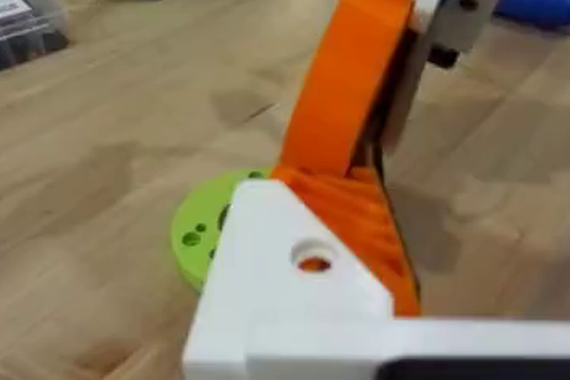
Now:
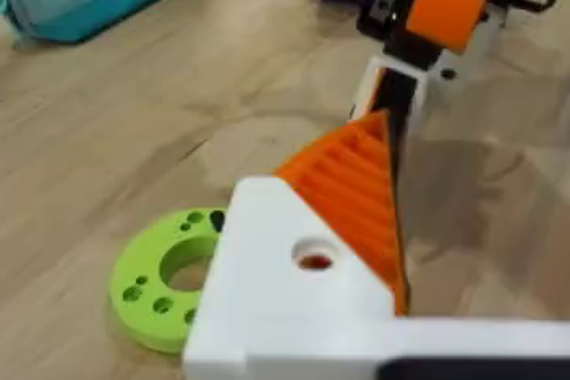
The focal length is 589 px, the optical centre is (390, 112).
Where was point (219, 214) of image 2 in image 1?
hidden
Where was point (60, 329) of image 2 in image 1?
[121, 261]
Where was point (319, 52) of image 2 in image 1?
hidden
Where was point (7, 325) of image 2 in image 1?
[73, 250]
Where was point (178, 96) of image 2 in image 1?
[248, 60]
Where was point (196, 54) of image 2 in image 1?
[268, 22]
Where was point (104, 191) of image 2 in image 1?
[171, 140]
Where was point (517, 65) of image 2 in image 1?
out of view
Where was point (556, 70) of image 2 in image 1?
out of view
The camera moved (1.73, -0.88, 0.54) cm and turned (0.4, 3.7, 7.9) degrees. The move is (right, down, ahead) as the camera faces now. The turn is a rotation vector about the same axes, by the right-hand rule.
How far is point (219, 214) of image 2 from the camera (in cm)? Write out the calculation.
In image 1: hidden, so can't triangulate
Estimated depth ≈ 36.0 cm
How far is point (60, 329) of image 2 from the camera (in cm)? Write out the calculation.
In image 1: (121, 261)
Lens distortion: small
Corrected for the turn = (121, 261) rotated by (-0.4, -3.7, -7.9) degrees = (98, 310)
Disparity in x = 98 - 60 = 38 px
Pixels from centre = 98 - 390 = -292 px
Depth = (focal length * move right - pixels from centre * move ahead) / disparity = (589 * 1.73 - (-292) * 0.54) / 38 = (1018.97 - (-157.68)) / 38 = 1176.65 / 38 = 31.0 cm
